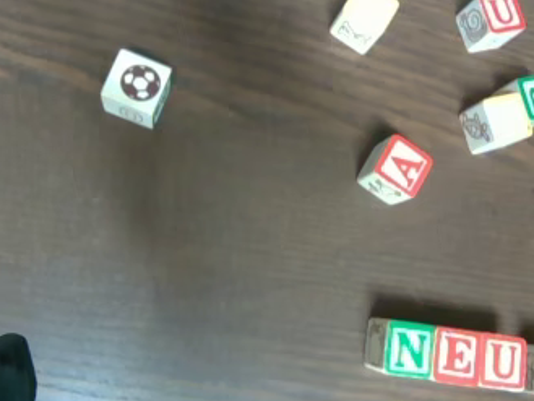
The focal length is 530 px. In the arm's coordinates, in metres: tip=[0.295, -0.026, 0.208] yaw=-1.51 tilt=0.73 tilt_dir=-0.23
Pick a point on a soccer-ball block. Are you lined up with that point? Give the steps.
Soccer-ball block: at (137, 85)
Spot straight below the gripper: (185, 326)
Gap right in the picture ≈ -0.035 m
Gap up in the picture ≈ 0.128 m
Picture right, in the arm's axes = (cos(yaw), sin(yaw)) = (cos(-1.51), sin(-1.51)) = (0.061, -0.998)
Picture up, in the arm's axes = (-sin(yaw), cos(yaw)) = (0.998, 0.061)
Move = gap right × picture right + gap up × picture up = -0.035 × (0.061, -0.998) + 0.128 × (0.998, 0.061) = (0.126, 0.043) m
Goal = tip + move = (0.295, -0.026) + (0.126, 0.043) = (0.421, 0.017) m
Length of the move = √(0.126² + 0.043²) = 0.133 m
Lined up (within 0.02 m)? 0.133 ≥ 0.02, so no
